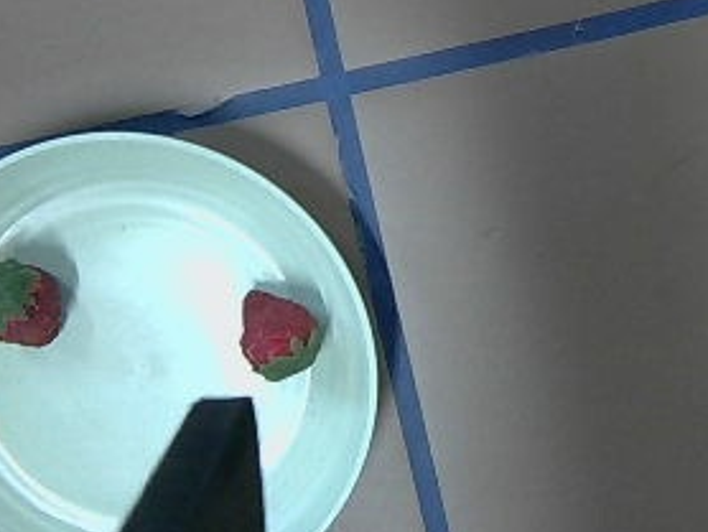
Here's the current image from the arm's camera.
Query: Point to a plate, then give the depth in centimetres.
Result: (131, 421), 52 centimetres
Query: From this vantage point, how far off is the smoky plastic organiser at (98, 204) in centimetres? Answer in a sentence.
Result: I don't see any smoky plastic organiser in this image.
Query: What's the distance from my viewpoint to pixel (294, 487) in centimetres? Tell me briefly.
Result: Somewhere near 51 centimetres.
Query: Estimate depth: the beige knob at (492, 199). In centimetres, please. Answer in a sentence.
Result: I can't spot any beige knob.
Query: How far back from the lens is pixel (403, 174) in centimetres? Answer in a sentence.
Result: The depth is 48 centimetres.
